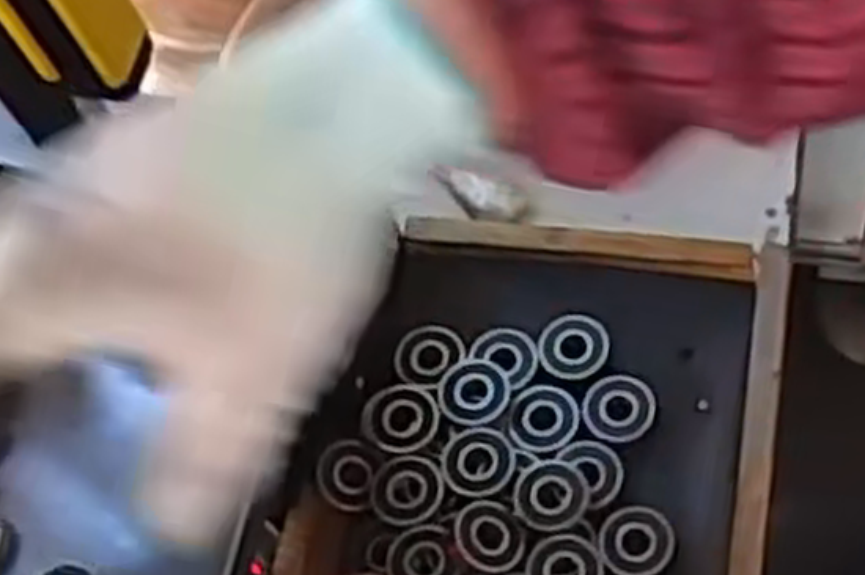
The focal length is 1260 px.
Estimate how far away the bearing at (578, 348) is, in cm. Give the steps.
Endpoints: (538, 348), (611, 348)
Physical size ≈ 3.3 cm
Size in the image = 611 − 538 = 73 px
Depth = focal length × physical size ÷ size in the image = 1260 × 3.3 ÷ 73 = 57.0 cm
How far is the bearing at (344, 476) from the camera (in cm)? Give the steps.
Endpoints: (349, 439), (349, 513)
Physical size ≈ 3.2 cm
Size in the image = 513 − 439 = 74 px
Depth = focal length × physical size ÷ size in the image = 1260 × 3.2 ÷ 74 = 54.5 cm
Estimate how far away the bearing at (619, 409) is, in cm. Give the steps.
Endpoints: (581, 409), (657, 409)
Physical size ≈ 3.3 cm
Size in the image = 657 − 581 = 76 px
Depth = focal length × physical size ÷ size in the image = 1260 × 3.3 ÷ 76 = 54.7 cm
